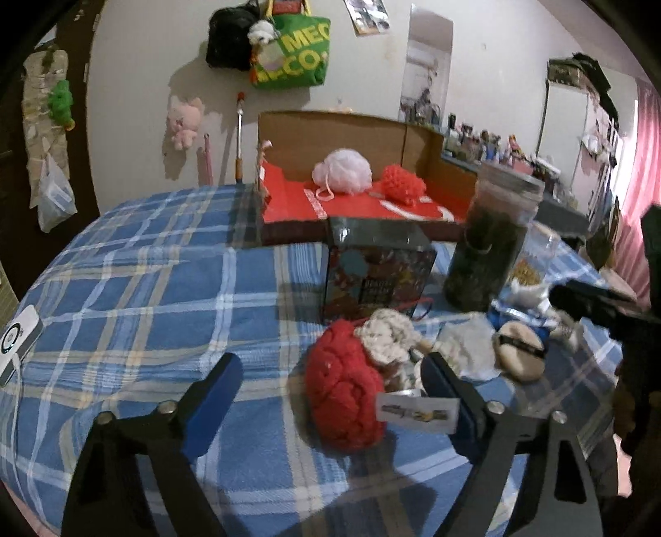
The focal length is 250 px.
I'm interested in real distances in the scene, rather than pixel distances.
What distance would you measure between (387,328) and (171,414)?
10.7 centimetres

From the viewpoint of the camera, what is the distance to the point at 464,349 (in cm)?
15.8

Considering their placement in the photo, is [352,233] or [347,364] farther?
[352,233]

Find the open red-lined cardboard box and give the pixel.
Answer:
[285, 198]

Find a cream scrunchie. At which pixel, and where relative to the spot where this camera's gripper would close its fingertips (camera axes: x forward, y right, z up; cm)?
(391,337), offset (0.0, 3.2, 0.8)

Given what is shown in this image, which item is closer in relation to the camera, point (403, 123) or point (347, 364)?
point (347, 364)

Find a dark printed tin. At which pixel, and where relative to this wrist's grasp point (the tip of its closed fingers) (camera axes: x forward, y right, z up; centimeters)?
(378,271), offset (2.1, 2.9, 4.4)

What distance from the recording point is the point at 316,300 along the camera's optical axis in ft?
0.64

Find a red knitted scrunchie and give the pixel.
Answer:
[343, 403]

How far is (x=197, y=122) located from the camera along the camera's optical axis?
872 millimetres

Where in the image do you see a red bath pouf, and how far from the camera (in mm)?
(403, 188), 377 mm

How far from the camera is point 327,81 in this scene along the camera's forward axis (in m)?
0.94

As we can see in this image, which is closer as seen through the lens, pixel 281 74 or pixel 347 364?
pixel 347 364

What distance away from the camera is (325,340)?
0.13 m

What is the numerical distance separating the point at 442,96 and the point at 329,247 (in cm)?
155.2

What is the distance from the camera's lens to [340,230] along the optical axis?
151 millimetres

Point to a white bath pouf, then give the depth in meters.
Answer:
[342,177], 0.371 meters

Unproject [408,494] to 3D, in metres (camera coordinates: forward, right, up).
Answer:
(0.089, 0.038, -0.102)

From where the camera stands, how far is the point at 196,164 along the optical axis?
105.3 cm

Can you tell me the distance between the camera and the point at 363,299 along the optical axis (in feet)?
0.54

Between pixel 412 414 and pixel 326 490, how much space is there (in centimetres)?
5.9

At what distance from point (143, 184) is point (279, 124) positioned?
3.838ft

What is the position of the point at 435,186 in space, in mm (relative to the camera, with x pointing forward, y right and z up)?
(466, 216, 208)
